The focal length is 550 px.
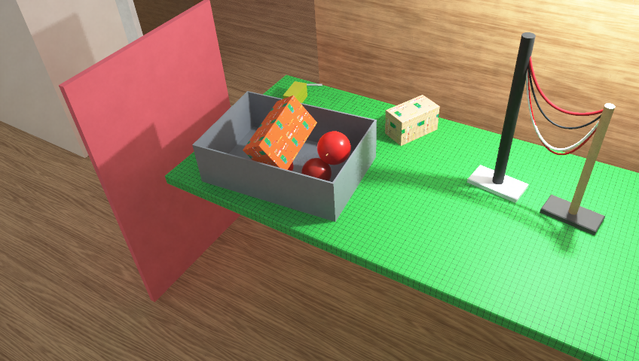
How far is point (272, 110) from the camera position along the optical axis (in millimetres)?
1358

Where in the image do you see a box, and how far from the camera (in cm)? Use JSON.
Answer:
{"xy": [411, 119], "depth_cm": 145.2}

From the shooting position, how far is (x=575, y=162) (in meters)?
1.40

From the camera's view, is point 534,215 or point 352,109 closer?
point 534,215

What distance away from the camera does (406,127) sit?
1458mm

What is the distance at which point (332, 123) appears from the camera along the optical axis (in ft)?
4.75

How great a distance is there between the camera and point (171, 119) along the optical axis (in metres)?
1.82

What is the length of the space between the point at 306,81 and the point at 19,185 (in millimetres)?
1657

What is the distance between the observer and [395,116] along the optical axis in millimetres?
1457

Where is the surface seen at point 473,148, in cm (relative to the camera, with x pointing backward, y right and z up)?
(-146.4, 41.0, 8.5)

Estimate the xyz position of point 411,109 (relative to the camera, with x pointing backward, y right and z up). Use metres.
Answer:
(-1.479, 0.248, 0.191)

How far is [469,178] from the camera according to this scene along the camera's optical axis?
1.35 meters

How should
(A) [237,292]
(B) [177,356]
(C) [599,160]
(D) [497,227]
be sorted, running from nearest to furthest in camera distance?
(D) [497,227]
(C) [599,160]
(B) [177,356]
(A) [237,292]

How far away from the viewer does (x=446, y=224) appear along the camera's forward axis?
4.146 feet

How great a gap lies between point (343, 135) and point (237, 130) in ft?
1.14

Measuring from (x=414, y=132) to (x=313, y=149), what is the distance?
0.907ft

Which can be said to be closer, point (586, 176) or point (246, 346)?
point (586, 176)

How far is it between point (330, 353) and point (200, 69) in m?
1.06
